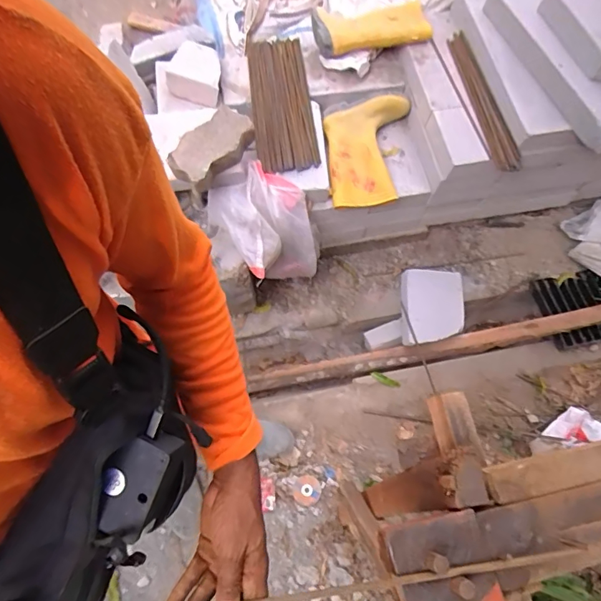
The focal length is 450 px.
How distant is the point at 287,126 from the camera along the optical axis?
1.369 metres

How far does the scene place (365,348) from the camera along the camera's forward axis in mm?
1634

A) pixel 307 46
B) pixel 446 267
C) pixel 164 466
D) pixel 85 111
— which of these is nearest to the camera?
pixel 85 111

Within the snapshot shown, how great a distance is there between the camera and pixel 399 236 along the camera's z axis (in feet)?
5.345

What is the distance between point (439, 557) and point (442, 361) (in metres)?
1.153

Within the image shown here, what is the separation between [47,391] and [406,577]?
15.47 inches

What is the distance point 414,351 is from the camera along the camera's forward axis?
61.41 inches

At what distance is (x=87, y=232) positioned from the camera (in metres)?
0.246

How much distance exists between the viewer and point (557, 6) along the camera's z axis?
1252 mm

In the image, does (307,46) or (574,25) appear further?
(307,46)

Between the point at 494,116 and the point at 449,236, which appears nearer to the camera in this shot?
the point at 494,116

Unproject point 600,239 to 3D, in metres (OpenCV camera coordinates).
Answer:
(1.082, -0.220, 1.643)

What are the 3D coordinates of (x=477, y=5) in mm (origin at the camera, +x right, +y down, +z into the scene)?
(562, -933, 1440)

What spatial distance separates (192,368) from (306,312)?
1.179 metres

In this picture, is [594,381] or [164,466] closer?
[164,466]

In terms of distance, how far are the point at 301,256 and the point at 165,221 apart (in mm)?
1068

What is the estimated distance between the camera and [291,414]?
147.1 centimetres

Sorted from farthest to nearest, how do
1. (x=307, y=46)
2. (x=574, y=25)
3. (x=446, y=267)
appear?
(x=446, y=267)
(x=307, y=46)
(x=574, y=25)

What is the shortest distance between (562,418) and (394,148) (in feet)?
3.307

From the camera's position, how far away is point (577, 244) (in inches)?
65.86

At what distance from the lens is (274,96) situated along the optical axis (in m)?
1.395

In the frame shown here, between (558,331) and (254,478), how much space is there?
4.683ft

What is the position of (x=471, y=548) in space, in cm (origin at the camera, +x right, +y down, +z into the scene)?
(17.9, 26.0, 47.6)
